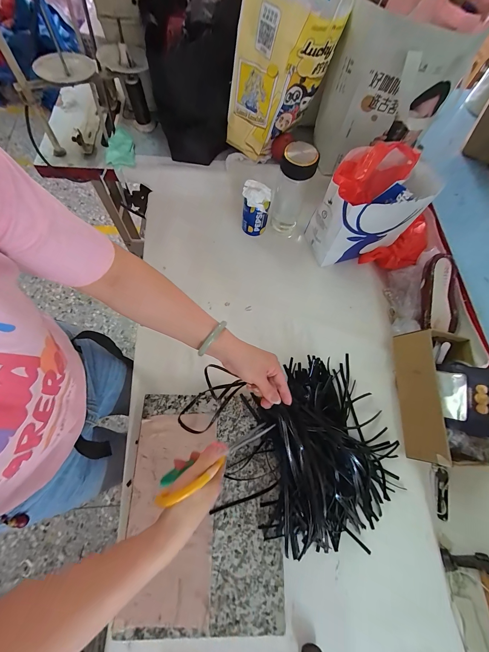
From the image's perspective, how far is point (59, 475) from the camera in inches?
16.51

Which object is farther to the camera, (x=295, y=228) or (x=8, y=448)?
(x=295, y=228)

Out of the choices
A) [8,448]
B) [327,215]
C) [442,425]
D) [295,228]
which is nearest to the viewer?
[8,448]

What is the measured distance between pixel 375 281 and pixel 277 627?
2.410 ft

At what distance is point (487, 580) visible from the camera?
0.48 meters

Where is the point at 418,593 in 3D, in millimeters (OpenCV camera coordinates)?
(317, 488, 476)

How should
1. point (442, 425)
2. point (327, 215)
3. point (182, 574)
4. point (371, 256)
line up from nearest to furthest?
1. point (182, 574)
2. point (442, 425)
3. point (327, 215)
4. point (371, 256)

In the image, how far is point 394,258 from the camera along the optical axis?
0.70 metres

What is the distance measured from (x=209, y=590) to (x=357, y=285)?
0.70m

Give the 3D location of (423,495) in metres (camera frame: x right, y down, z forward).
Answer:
(0.364, 0.346, 0.531)

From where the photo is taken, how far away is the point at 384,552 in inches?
19.31

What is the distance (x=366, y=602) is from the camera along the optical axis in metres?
0.47

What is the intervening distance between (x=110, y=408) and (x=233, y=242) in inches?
20.86

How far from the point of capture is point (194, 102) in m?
0.64

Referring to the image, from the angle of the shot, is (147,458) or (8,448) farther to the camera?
(147,458)

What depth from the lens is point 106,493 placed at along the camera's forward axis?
1.11 meters

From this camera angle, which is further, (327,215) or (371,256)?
(371,256)

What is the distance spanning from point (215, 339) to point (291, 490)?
0.32 meters

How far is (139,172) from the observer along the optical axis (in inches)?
28.63

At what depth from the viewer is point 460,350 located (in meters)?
0.60

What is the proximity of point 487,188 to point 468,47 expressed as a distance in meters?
0.42

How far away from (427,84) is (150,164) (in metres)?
0.68

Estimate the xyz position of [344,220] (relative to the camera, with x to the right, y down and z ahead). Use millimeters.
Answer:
(208, -221, 544)
